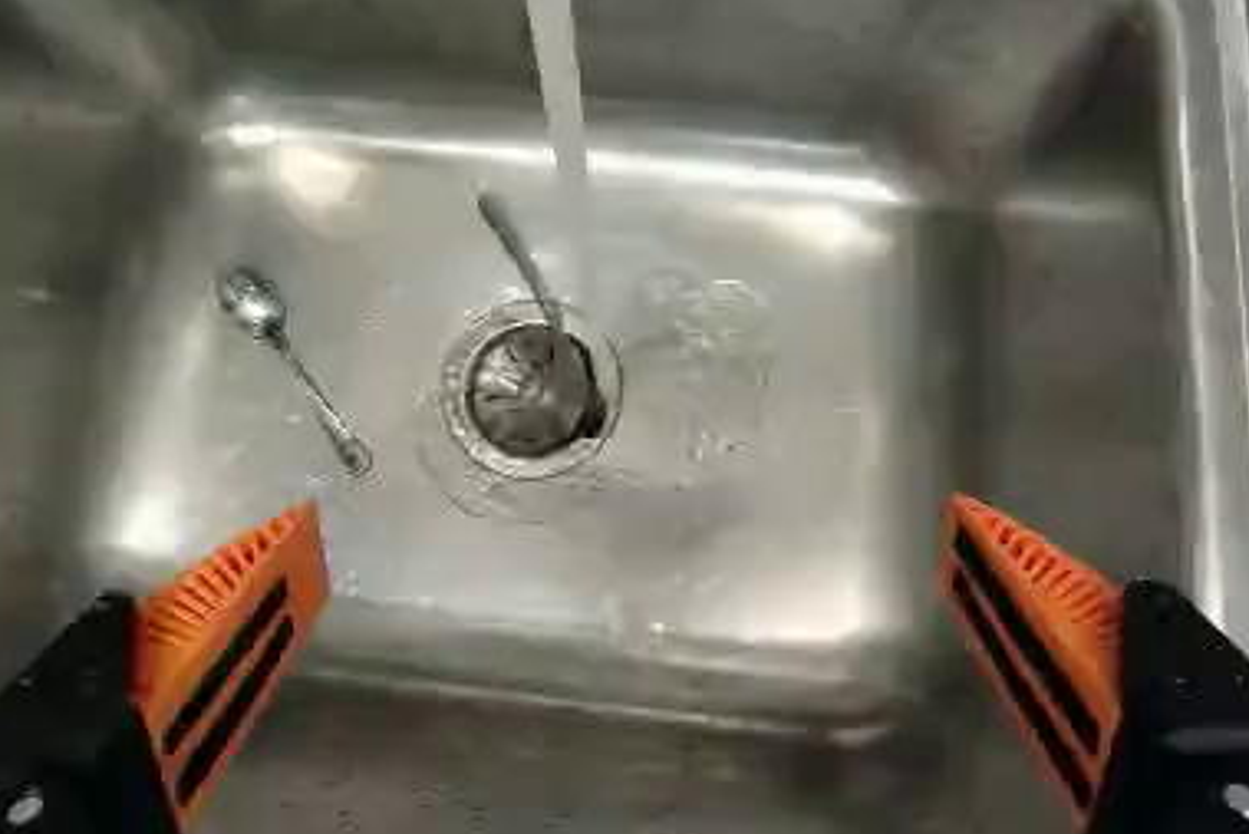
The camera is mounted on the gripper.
Could a parallel gripper set to 5 centimeters close around the drain seen at (525,390)? Write 1 for yes and 0 for no.
Answer: 0
Depth estimate for the steel basin seen at (74,123), please. Answer in a sentence.
Answer: The steel basin seen at (74,123) appears at a camera distance of 41.6 centimeters.
So how far away from us is the drain seen at (525,390) in this picture? Answer in a sentence.
Answer: From where the picture was taken, the drain seen at (525,390) is about 50.0 centimeters away.
